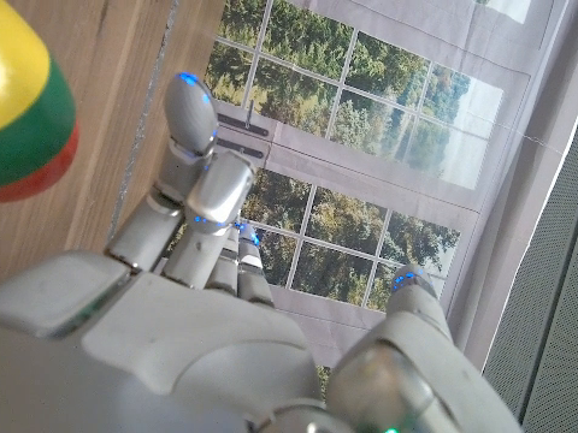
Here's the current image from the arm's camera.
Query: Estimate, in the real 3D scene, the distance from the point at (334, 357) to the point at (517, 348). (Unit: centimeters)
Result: 111.4
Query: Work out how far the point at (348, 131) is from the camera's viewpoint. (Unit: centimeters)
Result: 63.9
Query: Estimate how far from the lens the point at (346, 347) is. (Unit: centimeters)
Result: 67.6
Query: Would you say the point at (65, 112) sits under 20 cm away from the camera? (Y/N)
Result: Y
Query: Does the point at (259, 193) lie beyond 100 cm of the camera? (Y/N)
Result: N
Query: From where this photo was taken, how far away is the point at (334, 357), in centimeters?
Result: 67.0
